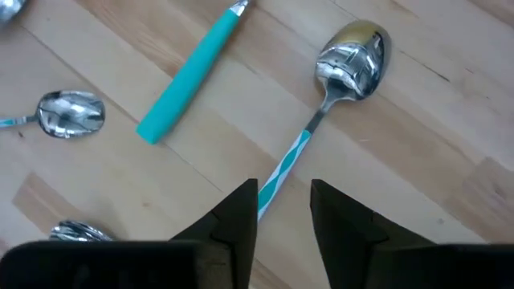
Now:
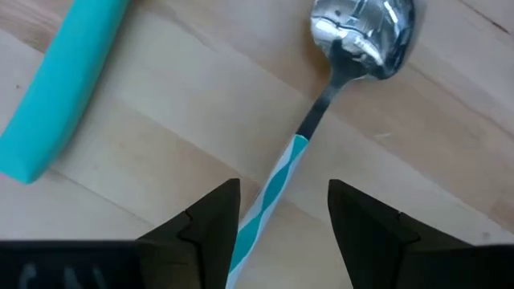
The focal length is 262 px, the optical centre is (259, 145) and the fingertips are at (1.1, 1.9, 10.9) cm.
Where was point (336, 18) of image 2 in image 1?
[334, 63]
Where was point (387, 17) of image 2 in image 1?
[367, 66]
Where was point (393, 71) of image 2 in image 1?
[367, 95]
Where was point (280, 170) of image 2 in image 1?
[292, 150]
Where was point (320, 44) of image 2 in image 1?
[321, 78]
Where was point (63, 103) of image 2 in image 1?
[178, 103]
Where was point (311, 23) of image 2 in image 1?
[317, 66]
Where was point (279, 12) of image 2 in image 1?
[301, 61]
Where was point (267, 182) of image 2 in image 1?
[284, 157]
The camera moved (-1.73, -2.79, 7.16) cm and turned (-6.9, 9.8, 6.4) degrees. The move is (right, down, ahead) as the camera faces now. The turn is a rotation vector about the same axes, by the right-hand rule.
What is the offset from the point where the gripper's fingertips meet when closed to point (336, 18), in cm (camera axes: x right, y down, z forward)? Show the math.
Match in image 1: (334, 63)
Lens distortion: small
Without the rotation = (334, 63) rotated by (6.9, -9.8, -6.4) degrees = (278, 24)
Parallax in x = 278 - 336 = -58 px
Pixels from centre = 278 - 259 = 19 px
Depth = (focal length * move right - pixels from centre * move ahead) / parallax = (262 * (-1.73) - 19 * 7.16) / (-58) = (-453.26 - 136.04) / (-58) = -589.3 / (-58) = 10.2 cm
Right of the camera = (x - centre x) * depth / focal length = (336 - 259) * 10.2 / 262 = 3.0 cm
Down from the camera = (y - centre y) * depth / focal length = (18 - 145) * 10.2 / 262 = -4.9 cm
From the fingertips = (right, down, depth) - fingertips = (3.0, -4.9, 10.2) - (1.1, 1.9, 10.9) = (1.9, -6.8, -0.7) cm
Would closing now pinch that exact spot? no
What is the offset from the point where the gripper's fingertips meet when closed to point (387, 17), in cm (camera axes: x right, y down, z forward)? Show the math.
Match in image 1: (367, 66)
Lens distortion: small
Without the rotation = (367, 66) rotated by (6.9, -9.8, -6.4) degrees = (310, 26)
Parallax in x = 310 - 387 = -77 px
Pixels from centre = 310 - 259 = 51 px
Depth = (focal length * move right - pixels from centre * move ahead) / parallax = (262 * (-1.73) - 51 * 7.16) / (-77) = (-453.26 - 365.16) / (-77) = -818.42 / (-77) = 10.6 cm
Right of the camera = (x - centre x) * depth / focal length = (387 - 259) * 10.6 / 262 = 5.2 cm
Down from the camera = (y - centre y) * depth / focal length = (17 - 145) * 10.6 / 262 = -5.2 cm
From the fingertips = (right, down, depth) - fingertips = (5.2, -5.2, 10.6) - (1.1, 1.9, 10.9) = (4.1, -7.1, -0.3) cm
Would closing now pinch that exact spot? no
